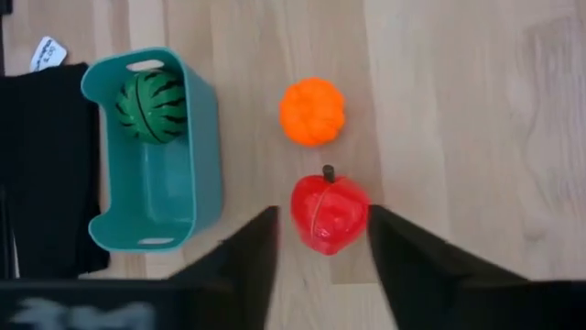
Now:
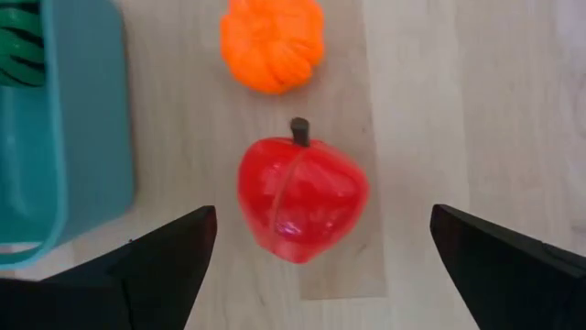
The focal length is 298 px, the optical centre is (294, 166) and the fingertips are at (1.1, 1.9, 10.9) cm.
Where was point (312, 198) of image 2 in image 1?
[336, 214]
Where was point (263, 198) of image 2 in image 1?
[307, 215]
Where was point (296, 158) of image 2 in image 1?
[326, 189]
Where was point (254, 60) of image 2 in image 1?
[300, 128]
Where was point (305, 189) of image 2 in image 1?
[331, 209]
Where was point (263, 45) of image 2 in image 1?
[305, 121]
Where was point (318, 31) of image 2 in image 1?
[340, 112]
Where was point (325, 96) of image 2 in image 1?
[347, 145]
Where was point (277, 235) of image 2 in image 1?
[316, 237]
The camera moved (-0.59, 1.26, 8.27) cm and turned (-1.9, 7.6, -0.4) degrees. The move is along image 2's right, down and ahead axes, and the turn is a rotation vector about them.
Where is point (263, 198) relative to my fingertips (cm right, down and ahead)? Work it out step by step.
Match in image 1: (307, 215)
Lens distortion: small
Corrected for the turn = (307, 215) rotated by (1.9, -7.6, 0.4) degrees = (267, 205)
Parallax in y = 205 - 198 = 7 px, too small to triangulate
Depth by eye ≈ 11.3 cm
Right of the camera = (x - centre x) · depth / focal length = (263 - 294) · 11.3 / 298 = -1.2 cm
Down from the camera = (y - centre y) · depth / focal length = (198 - 166) · 11.3 / 298 = 1.2 cm
Offset = (right, down, depth) - fingertips = (-1.2, 1.2, 11.3) - (1.1, 1.9, 10.9) = (-2.3, -0.7, 0.4) cm
Is that point where the fingertips would close? maybe
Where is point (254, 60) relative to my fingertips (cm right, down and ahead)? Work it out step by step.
Match in image 1: (300, 128)
Lens distortion: small
Corrected for the turn = (300, 128) rotated by (1.9, -7.6, 0.4) degrees = (261, 118)
Parallax in y = 118 - 60 = 58 px
Pixels from centre = 118 - 166 = -48 px
Depth = (focal length · move down - pixels from centre · move ahead) / parallax = (298 · 1.26 - (-48) · 8.27) / 58 = (375.48 - (-396.96)) / 58 = 772.44 / 58 = 13.3 cm
Right of the camera = (x - centre x) · depth / focal length = (254 - 294) · 13.3 / 298 = -1.8 cm
Down from the camera = (y - centre y) · depth / focal length = (60 - 166) · 13.3 / 298 = -4.7 cm
Offset = (right, down, depth) - fingertips = (-1.8, -4.7, 13.3) - (1.1, 1.9, 10.9) = (-2.9, -6.6, 2.4) cm
Is that point where the fingertips would close? no
